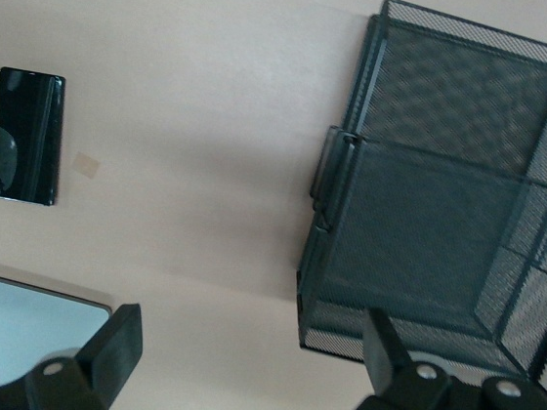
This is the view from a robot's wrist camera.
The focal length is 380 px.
- three-part fingertip move to the black phone @ <29, 114>: 11.2 inches left / 4.0 inches up / 11.7 inches forward
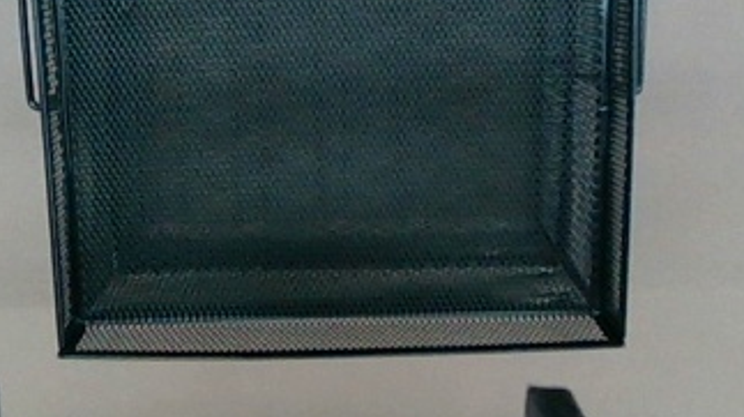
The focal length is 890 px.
- three-part fingertip move to the basket @ <330, 28>: 0.6 inches right / 1.9 inches up / 14.0 inches forward
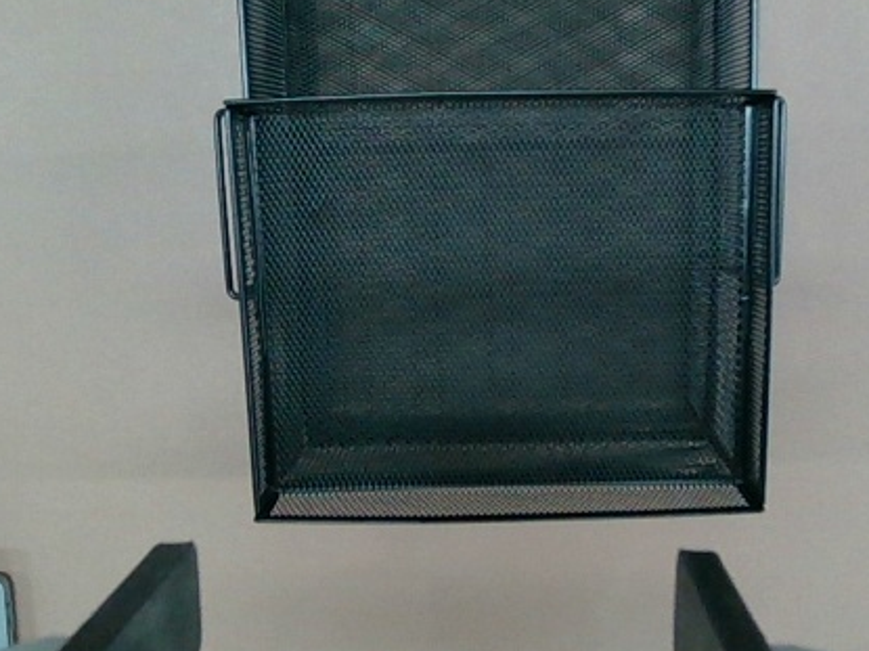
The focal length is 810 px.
- three-part fingertip move to the basket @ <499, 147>: 0.6 inches right / 3.8 inches up / 14.2 inches forward
